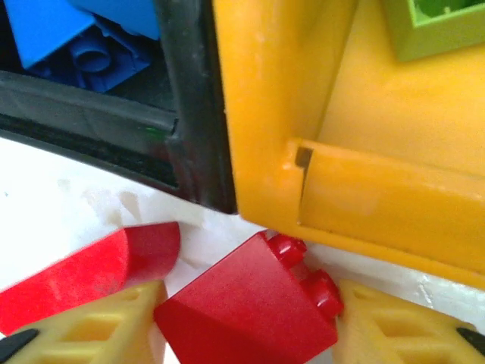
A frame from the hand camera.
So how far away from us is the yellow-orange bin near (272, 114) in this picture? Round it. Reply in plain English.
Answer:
The scene depth at the yellow-orange bin near (272, 114) is 5 cm.
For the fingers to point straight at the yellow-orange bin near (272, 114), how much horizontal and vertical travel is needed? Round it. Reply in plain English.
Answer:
The horizontal and vertical correction to target the yellow-orange bin near (272, 114) is 0 cm to the right and 6 cm up.
